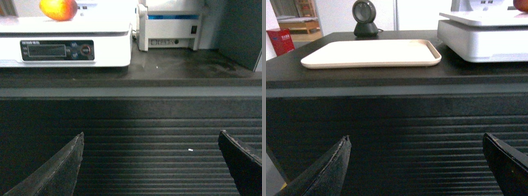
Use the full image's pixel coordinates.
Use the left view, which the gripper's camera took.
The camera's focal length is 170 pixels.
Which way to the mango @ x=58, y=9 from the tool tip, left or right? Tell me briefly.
Left.
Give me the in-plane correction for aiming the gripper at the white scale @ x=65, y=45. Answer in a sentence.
Slide 0.133 m to the left and 0.012 m up.
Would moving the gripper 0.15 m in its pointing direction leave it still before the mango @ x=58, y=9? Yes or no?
Yes
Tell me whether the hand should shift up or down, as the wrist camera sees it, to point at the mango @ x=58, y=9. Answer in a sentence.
I'd say up.
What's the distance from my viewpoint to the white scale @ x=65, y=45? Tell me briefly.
Around 0.288 m.
